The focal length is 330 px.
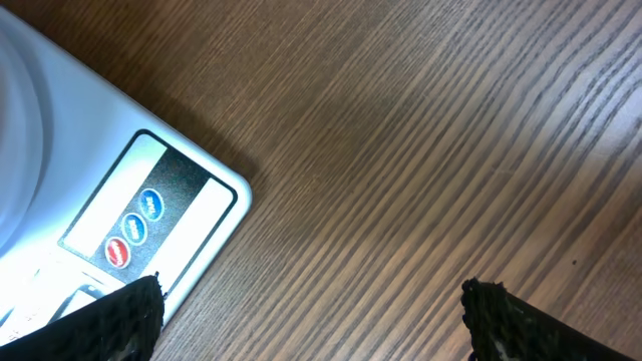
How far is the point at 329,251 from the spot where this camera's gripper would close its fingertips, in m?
0.082

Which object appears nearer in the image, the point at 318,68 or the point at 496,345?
the point at 496,345

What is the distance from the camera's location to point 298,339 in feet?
0.585

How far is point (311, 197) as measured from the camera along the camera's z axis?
0.176 m

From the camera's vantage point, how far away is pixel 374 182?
0.580 ft

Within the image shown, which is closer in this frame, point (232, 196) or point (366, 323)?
point (232, 196)

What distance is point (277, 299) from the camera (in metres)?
0.177

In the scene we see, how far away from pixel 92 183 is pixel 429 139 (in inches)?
6.62

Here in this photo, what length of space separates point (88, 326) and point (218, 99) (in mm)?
129

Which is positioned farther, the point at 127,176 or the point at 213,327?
the point at 213,327

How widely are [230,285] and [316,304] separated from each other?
0.048m

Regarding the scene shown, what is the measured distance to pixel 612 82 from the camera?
0.591 feet

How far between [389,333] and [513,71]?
16.0 cm

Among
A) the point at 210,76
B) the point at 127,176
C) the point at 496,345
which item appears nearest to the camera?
the point at 496,345

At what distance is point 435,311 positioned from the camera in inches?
7.12

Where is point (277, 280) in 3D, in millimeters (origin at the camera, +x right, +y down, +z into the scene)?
(-24, 54, 177)

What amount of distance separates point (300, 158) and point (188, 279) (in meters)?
0.083

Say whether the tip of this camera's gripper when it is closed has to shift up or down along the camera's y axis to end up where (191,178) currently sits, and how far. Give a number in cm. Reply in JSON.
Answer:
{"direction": "up", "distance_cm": 3.5}

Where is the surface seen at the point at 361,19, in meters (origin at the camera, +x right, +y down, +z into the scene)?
(0.021, -0.086, 0.173)

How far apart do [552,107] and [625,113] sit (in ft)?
0.140

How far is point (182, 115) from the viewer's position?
0.171 metres

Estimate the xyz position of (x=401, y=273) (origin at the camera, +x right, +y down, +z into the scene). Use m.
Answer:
(0.044, 0.051, 0.179)

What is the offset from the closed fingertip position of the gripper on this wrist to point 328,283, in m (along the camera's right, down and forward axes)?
(0.004, 0.022, 0.083)

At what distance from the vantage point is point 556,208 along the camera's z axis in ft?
0.596

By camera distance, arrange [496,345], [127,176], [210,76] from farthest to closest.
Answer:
[210,76], [127,176], [496,345]

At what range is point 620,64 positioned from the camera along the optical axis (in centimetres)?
18.0

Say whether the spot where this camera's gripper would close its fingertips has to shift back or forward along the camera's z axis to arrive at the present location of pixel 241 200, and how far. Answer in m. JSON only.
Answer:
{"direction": "forward", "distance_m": 0.063}
